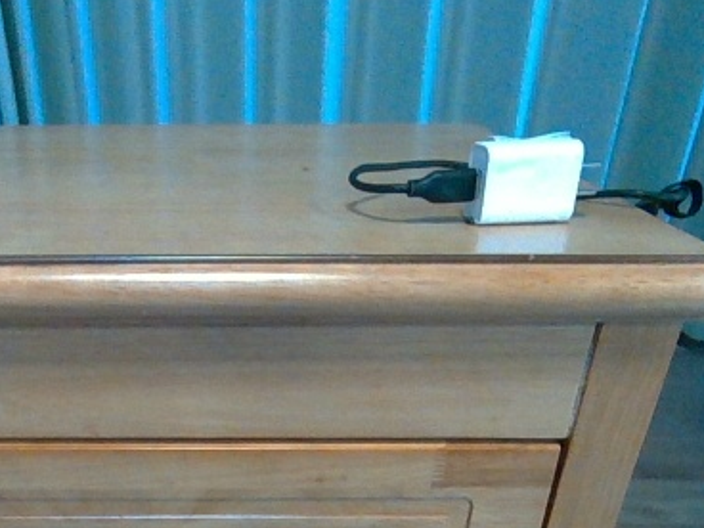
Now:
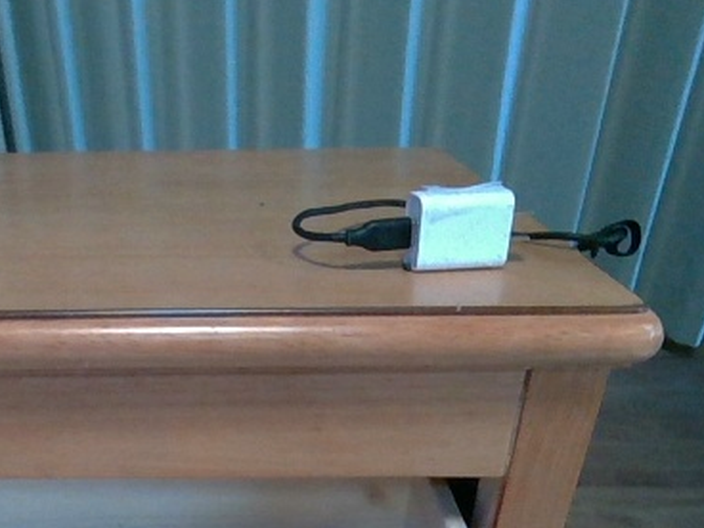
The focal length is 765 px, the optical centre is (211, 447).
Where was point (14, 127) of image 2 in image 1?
[29, 117]
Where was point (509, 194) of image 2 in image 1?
[578, 144]
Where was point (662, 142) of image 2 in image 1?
[683, 134]
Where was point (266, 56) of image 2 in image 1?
[285, 45]
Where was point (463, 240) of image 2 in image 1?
[529, 191]
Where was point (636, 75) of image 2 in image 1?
[656, 67]
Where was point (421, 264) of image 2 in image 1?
[485, 218]
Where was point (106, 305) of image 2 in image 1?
[164, 251]
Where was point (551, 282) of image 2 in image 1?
[620, 234]
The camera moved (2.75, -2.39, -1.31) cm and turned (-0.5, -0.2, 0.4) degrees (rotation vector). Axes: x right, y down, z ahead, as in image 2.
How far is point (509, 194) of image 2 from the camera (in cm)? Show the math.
In image 1: (578, 144)
Lens distortion: small
Corrected for the turn = (578, 144) rotated by (0.5, 0.2, -0.4) degrees = (580, 133)
Disparity in x = 580 - 509 = 71 px
Pixels from centre = 580 - 211 = 369 px
Depth = (focal length · move right - pixels from centre · move ahead) / disparity = (765 · 2.75 - 369 · (-1.31)) / 71 = (2103.75 - (-483.39)) / 71 = 2587.14 / 71 = 36.4 cm
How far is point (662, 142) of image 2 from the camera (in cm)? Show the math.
In image 1: (683, 134)
Lens distortion: small
Corrected for the turn = (683, 134) rotated by (0.5, 0.2, -0.4) degrees = (686, 122)
Disparity in x = 686 - 662 = 24 px
Pixels from centre = 686 - 211 = 475 px
Depth = (focal length · move right - pixels from centre · move ahead) / disparity = (765 · 2.75 - 475 · (-1.31)) / 24 = (2103.75 - (-622.25)) / 24 = 2726 / 24 = 113.6 cm
